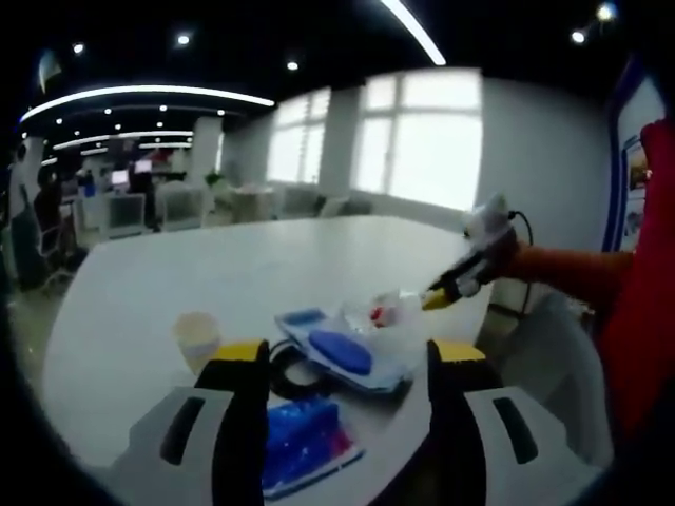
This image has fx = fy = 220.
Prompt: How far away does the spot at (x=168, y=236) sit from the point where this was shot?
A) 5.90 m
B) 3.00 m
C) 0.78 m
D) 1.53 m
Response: C

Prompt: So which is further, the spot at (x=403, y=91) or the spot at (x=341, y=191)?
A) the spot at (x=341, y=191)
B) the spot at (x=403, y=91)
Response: A

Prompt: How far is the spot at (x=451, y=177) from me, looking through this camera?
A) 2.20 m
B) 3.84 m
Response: A

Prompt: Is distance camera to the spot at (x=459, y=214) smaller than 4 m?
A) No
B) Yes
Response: B

